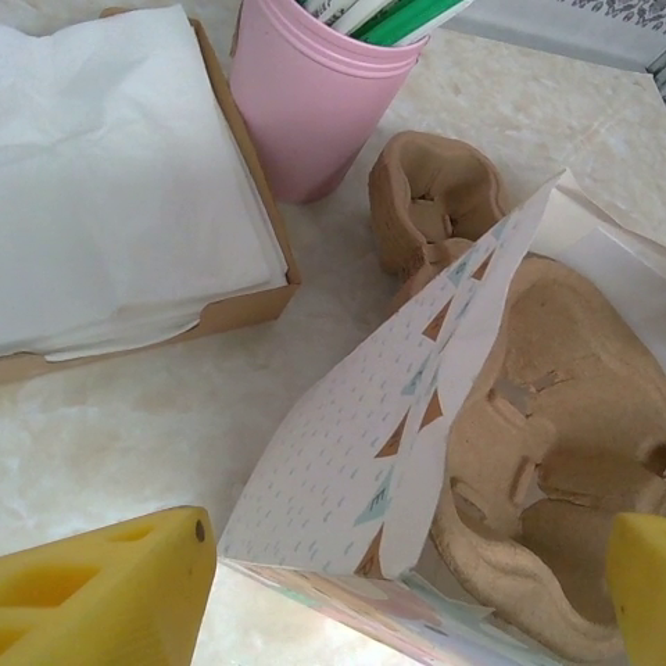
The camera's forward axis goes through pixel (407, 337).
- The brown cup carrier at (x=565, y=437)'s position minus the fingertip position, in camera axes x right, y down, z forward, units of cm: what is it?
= (5.7, 0.2, 10.4)
